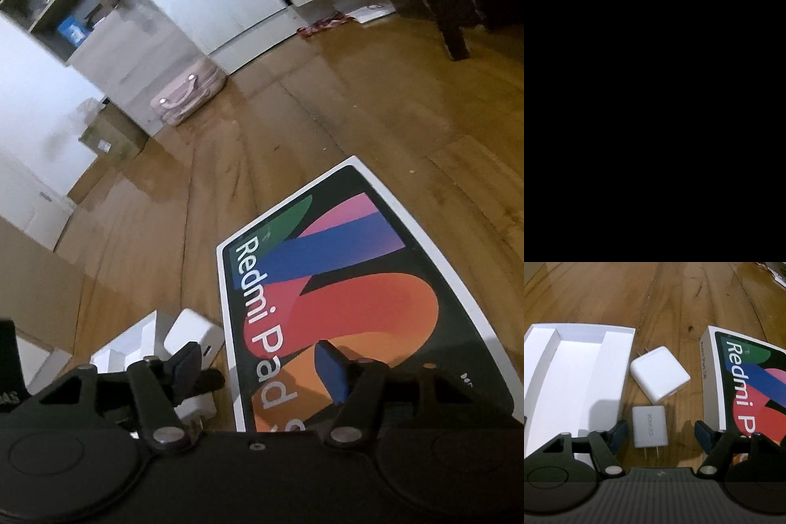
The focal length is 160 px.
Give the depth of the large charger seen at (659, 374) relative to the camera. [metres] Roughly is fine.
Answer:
0.17
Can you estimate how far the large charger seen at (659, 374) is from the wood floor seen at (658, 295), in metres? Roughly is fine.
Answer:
0.20
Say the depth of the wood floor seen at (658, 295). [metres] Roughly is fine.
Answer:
0.28
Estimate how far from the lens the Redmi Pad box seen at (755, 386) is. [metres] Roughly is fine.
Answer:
0.17
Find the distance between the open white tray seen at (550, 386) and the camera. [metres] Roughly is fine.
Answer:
0.18
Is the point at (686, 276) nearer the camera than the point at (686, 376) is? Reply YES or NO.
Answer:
NO
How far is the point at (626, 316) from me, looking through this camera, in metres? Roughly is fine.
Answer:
0.25
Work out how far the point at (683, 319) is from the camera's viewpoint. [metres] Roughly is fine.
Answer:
0.26
